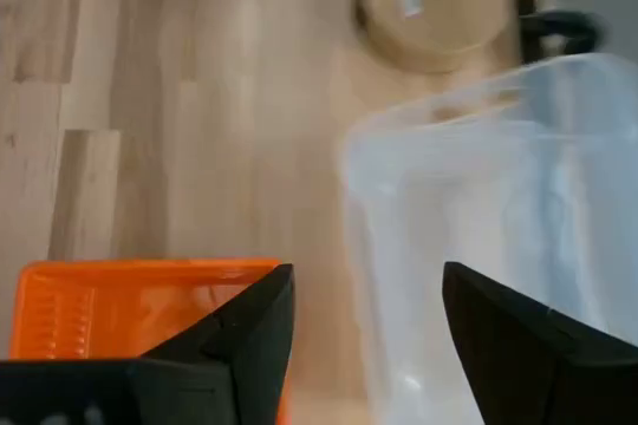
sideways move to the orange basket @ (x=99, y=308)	Left 181 millimeters
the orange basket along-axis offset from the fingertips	134 millimeters
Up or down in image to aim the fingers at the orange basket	Down
